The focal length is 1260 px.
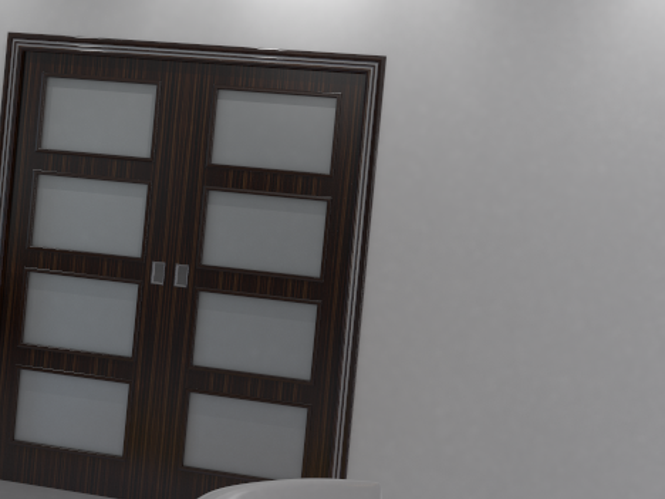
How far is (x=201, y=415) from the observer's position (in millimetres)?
5601

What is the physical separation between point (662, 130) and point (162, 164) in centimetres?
213

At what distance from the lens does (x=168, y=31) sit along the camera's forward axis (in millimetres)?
5557

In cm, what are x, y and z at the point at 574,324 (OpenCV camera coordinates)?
(99, 31, 525)

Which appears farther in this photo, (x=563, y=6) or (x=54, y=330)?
(x=54, y=330)

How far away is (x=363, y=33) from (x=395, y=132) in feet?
1.48

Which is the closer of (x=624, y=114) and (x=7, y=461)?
(x=624, y=114)

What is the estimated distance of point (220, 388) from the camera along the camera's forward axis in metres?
5.57

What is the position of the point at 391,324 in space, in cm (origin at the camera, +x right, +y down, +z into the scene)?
(25, 32, 539)

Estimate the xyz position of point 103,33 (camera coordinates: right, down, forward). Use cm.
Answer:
(-104, -98, 561)

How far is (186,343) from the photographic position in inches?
220

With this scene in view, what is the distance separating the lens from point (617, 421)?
523 cm

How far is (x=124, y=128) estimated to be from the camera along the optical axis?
222 inches

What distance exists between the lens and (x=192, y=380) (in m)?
5.59

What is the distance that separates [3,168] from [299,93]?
1.42 m

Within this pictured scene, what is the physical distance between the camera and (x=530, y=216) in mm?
5279

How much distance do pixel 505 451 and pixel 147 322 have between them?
5.42 ft

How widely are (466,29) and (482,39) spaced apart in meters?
0.08

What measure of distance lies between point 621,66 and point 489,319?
1168 mm

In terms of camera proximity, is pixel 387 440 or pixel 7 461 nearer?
pixel 387 440

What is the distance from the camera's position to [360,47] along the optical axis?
5.39 metres
